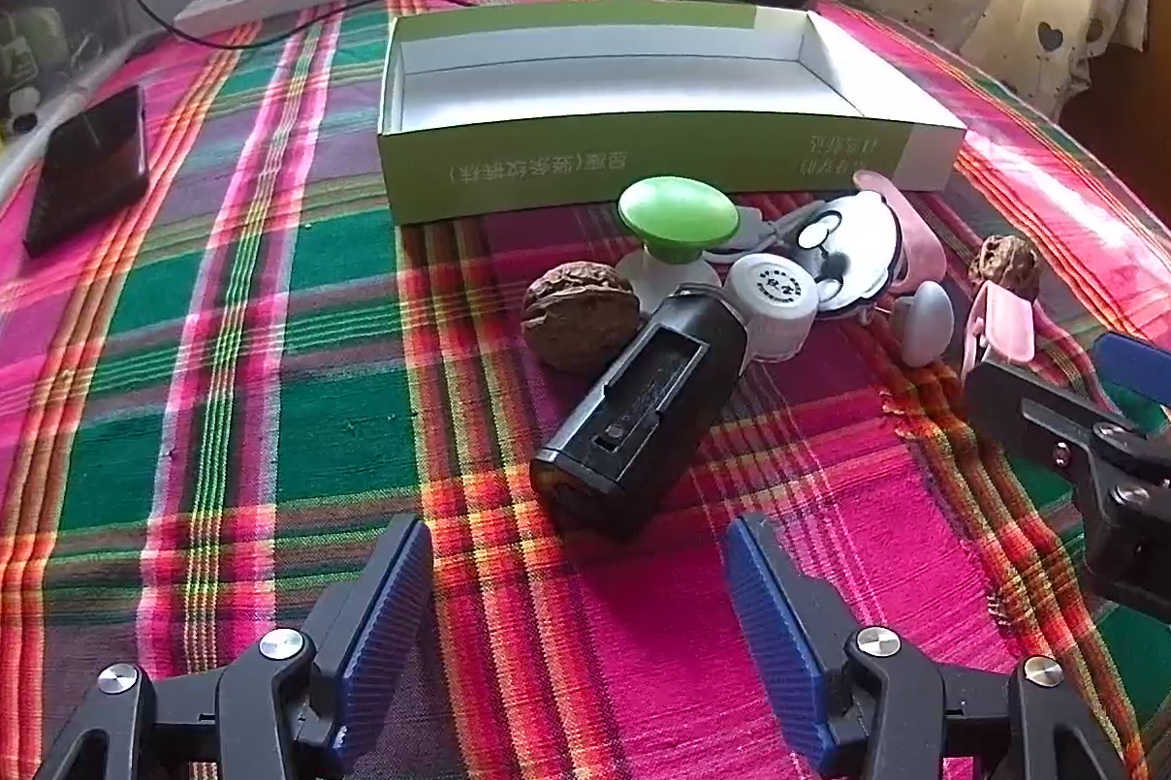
In reality, the black case at x=637, y=412 is 2.7 cm wide.
In this image, the depth of the black case at x=637, y=412 is roughly 12.5 cm.
